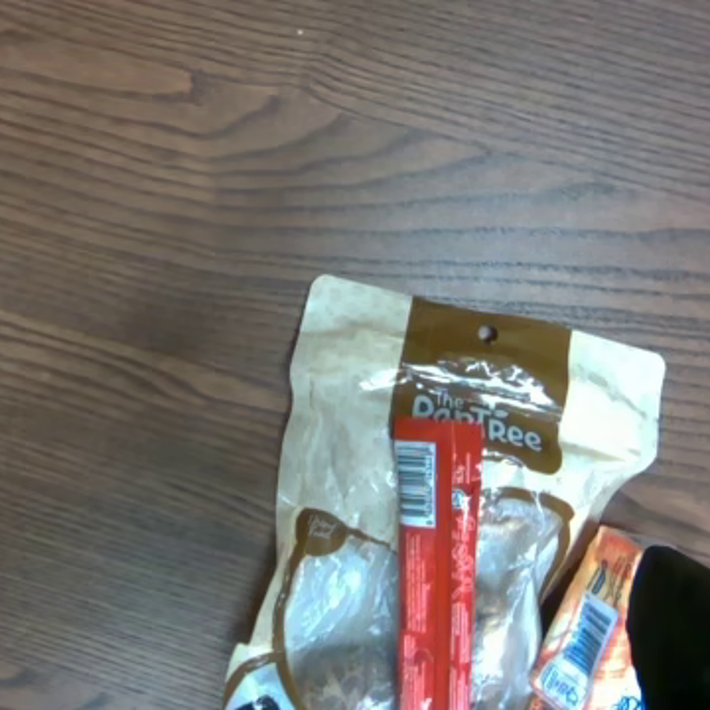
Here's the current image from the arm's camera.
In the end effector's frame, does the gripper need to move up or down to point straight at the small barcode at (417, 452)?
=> Down.
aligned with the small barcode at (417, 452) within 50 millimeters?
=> No.
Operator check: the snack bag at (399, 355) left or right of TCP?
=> Right.
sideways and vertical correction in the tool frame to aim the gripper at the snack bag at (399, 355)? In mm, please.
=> Right by 50 millimeters, down by 44 millimeters.
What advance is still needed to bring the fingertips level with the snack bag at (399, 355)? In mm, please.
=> 168 millimeters.
